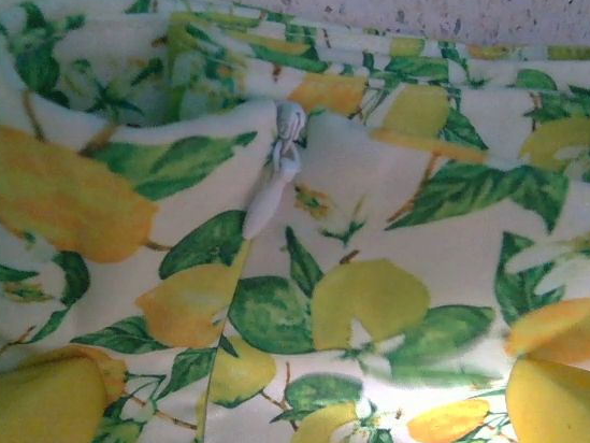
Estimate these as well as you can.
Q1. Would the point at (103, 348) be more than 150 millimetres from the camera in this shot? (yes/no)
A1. no

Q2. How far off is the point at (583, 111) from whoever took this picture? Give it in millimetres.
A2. The depth is 116 millimetres.

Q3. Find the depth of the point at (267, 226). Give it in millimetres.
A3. Approximately 81 millimetres.

